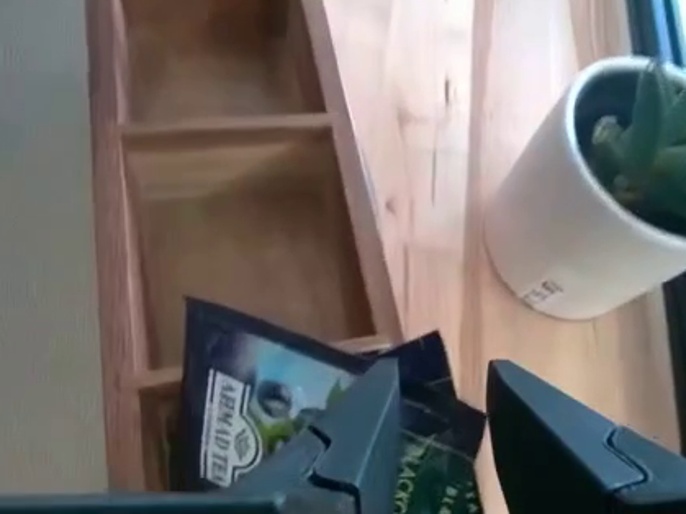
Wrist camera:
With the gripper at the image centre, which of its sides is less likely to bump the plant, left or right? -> Left
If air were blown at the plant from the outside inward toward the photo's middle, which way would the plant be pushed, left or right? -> Left
